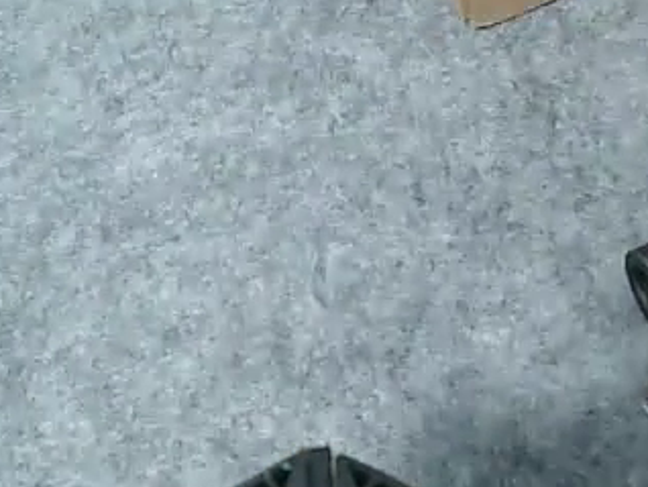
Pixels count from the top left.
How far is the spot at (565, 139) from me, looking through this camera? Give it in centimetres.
20.5 cm.
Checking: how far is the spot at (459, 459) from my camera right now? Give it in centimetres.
17.4 cm.
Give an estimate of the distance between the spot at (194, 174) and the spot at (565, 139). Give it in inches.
3.4 in.
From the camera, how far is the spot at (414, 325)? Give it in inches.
7.5 in.
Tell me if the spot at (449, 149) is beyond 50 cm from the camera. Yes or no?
No.
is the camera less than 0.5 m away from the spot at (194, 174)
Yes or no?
Yes.
